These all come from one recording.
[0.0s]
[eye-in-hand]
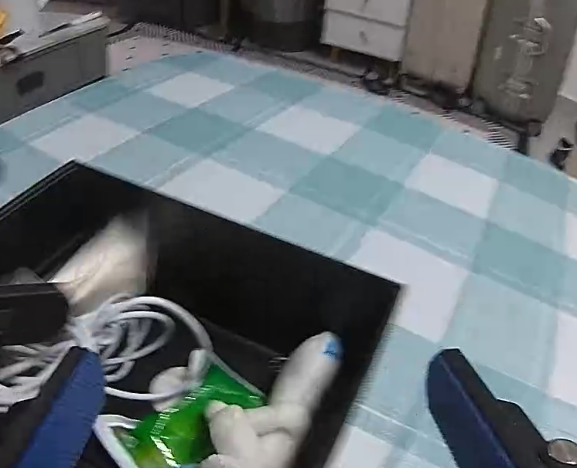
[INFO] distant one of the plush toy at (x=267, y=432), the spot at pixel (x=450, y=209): spot at pixel (x=450, y=209)
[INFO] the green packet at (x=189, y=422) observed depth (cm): 17.7
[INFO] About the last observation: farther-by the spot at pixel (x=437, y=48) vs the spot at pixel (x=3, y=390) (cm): 155.6
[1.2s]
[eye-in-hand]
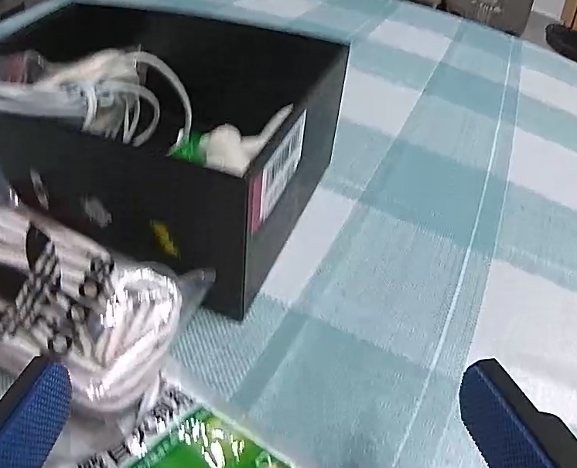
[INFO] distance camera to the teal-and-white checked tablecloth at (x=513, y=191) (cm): 26.5
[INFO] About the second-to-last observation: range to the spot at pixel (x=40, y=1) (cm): 95.9
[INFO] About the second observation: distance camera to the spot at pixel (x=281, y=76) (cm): 23.3
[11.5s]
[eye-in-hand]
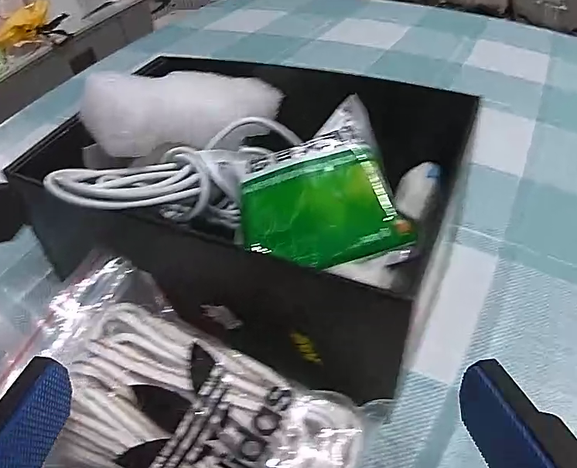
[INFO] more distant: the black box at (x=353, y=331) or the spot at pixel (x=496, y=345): spot at pixel (x=496, y=345)
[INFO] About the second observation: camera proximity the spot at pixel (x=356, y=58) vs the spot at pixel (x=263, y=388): spot at pixel (x=263, y=388)
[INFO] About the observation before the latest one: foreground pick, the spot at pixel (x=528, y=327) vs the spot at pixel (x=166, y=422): spot at pixel (x=166, y=422)
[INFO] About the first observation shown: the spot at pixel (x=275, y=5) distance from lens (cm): 186.9
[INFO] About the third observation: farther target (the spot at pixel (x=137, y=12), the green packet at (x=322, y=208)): spot at pixel (x=137, y=12)
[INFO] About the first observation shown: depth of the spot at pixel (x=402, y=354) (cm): 24.5
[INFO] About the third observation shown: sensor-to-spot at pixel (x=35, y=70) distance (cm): 83.3
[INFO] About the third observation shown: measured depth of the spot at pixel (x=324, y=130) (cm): 17.8
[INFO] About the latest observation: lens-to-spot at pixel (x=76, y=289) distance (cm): 15.2
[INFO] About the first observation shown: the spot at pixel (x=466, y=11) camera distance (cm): 153.4
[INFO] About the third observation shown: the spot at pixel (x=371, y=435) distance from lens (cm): 15.9
